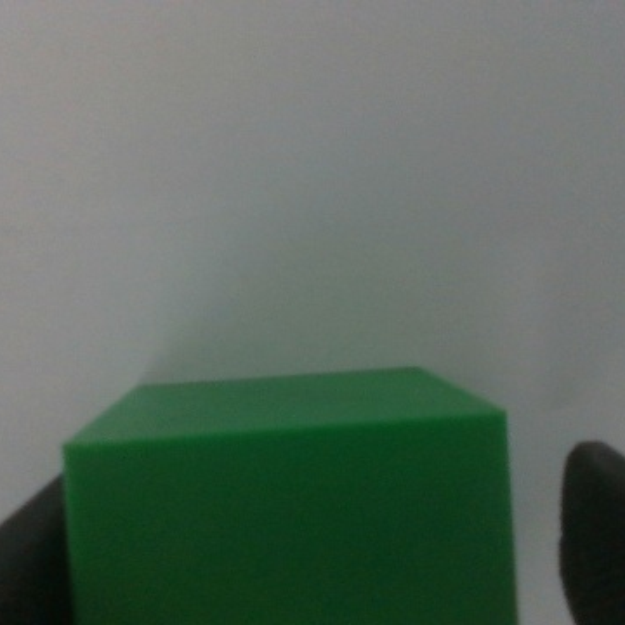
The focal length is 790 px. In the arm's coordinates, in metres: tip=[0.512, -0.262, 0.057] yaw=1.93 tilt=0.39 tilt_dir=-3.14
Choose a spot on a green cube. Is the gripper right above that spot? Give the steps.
Green cube: at (287, 504)
Where the gripper would land: (348, 517)
Error right in the picture ≈ -0.011 m
Error up in the picture ≈ 0.008 m
Picture right, in the arm's axes = (cos(yaw), sin(yaw)) = (cos(1.93), sin(1.93)) = (-0.352, 0.936)
Picture up, in the arm's axes = (-sin(yaw), cos(yaw)) = (-0.936, -0.352)
Move = error right × picture right + error up × picture up = -0.011 × (-0.352, 0.936) + 0.008 × (-0.936, -0.352) = (-0.004, -0.013) m
Target = tip + move = (0.512, -0.262) + (-0.004, -0.013) = (0.508, -0.275) m
Distance to move = √((-0.004)² + (-0.013)²) = 0.014 m
Lined up (within 0.02 m)? 0.014 < 0.02, so yes
